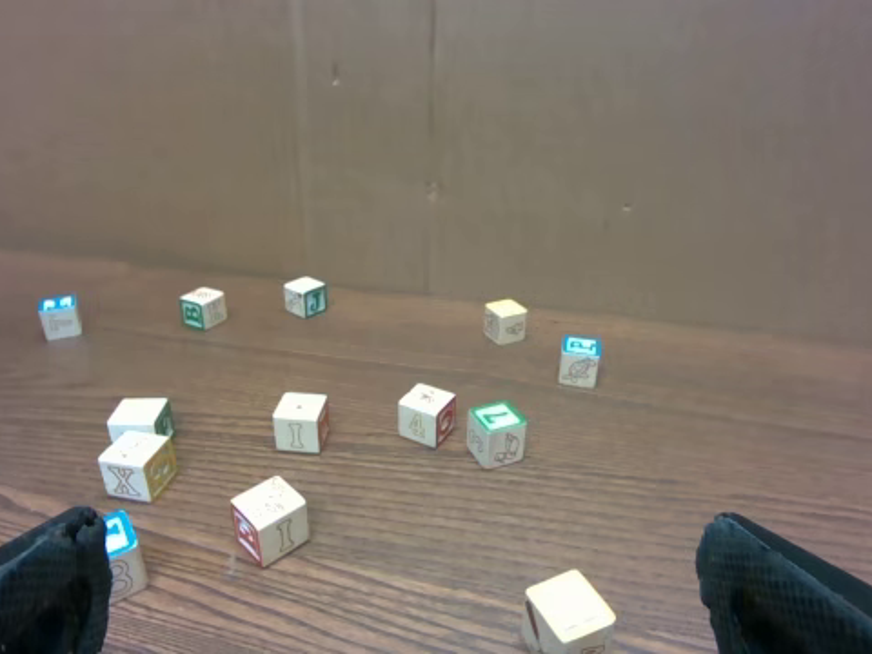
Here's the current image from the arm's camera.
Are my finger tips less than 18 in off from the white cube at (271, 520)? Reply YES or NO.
YES

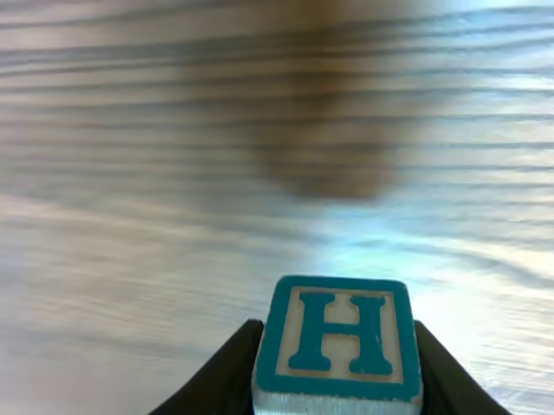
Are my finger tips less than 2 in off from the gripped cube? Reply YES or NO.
YES

